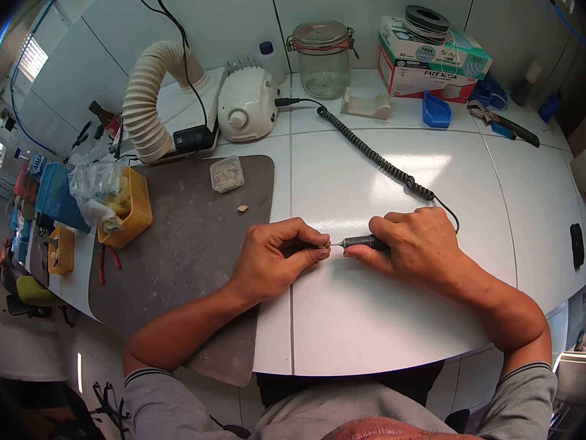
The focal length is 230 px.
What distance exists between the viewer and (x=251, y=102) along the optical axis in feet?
1.118

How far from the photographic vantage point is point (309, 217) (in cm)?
33.8

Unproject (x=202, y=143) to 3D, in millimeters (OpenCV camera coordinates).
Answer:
(-163, -134, 362)

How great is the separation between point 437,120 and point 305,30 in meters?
0.301

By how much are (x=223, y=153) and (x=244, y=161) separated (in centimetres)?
5.6

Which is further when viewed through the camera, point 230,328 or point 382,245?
point 230,328

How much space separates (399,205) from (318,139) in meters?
0.179

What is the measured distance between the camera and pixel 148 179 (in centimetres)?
42.7

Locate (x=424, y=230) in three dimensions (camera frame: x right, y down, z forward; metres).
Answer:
(0.151, 0.014, 0.227)

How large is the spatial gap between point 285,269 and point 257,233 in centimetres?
5.2

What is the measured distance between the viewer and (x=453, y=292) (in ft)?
0.701

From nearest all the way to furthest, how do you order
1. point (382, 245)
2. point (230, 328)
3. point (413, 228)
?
point (413, 228) < point (382, 245) < point (230, 328)

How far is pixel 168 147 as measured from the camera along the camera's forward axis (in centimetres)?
30.5

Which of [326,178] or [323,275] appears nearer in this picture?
[323,275]

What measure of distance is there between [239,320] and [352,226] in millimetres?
220

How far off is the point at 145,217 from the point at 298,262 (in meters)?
0.311

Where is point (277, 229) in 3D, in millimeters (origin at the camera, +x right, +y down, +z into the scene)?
(-17, 11, 258)

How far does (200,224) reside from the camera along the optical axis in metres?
0.364

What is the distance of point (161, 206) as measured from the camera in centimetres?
39.8

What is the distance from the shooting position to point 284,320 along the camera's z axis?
0.989 feet

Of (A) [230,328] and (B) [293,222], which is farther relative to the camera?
(A) [230,328]

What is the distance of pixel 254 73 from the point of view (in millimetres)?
355

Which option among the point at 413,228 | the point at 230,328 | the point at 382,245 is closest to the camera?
the point at 413,228
